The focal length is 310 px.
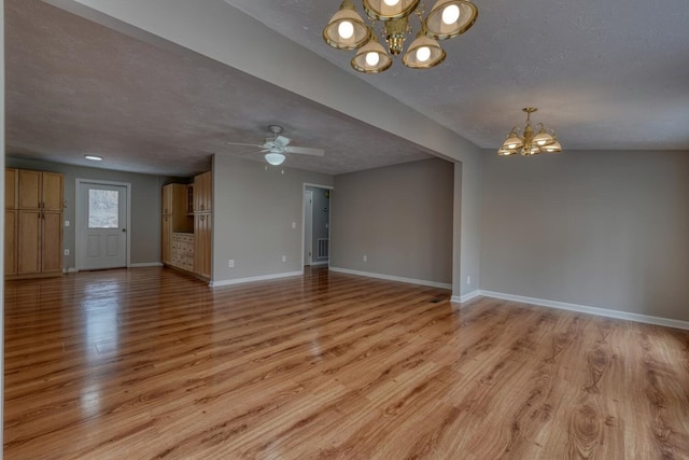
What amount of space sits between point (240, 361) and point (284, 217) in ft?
13.7

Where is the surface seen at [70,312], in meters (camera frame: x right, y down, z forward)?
(-3.38, 1.02, 3.80)

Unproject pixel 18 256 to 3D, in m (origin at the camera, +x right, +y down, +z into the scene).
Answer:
(-5.99, 0.50, 5.68)

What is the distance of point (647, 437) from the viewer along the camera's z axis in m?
1.77

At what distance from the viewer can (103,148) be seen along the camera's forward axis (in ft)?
16.4

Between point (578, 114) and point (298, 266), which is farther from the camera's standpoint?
point (298, 266)

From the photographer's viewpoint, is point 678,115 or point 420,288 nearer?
point 678,115

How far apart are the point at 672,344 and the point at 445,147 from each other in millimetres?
3169

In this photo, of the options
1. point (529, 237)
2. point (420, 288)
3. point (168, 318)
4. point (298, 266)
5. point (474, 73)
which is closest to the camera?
point (474, 73)

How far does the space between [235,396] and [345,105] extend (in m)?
2.31

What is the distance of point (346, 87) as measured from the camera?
8.27ft

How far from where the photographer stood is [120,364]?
2479mm

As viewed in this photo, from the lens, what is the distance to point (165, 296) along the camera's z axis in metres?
4.72

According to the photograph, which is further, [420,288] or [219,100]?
[420,288]

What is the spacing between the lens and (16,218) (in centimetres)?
566

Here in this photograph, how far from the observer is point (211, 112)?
336 cm

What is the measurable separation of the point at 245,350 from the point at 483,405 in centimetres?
197

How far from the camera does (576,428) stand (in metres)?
1.84

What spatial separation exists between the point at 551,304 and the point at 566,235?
1.02 meters

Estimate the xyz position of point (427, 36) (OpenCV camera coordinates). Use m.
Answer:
(0.39, -0.91, 1.45)

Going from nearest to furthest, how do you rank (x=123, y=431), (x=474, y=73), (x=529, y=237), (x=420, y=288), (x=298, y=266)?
(x=123, y=431) → (x=474, y=73) → (x=529, y=237) → (x=420, y=288) → (x=298, y=266)

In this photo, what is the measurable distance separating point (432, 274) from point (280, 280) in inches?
115

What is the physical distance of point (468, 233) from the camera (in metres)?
4.82
